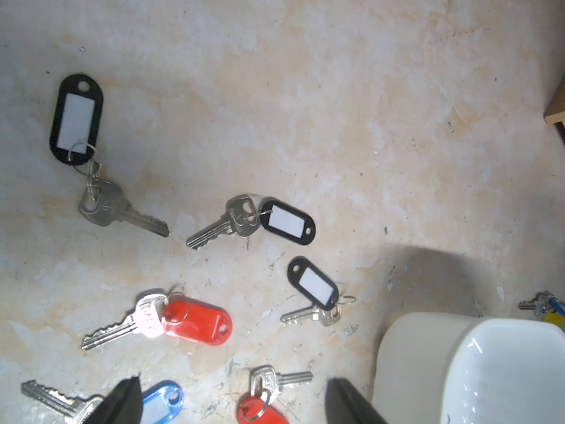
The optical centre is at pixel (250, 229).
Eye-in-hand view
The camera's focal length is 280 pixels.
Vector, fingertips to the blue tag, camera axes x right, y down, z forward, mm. [-49, 46, 79]
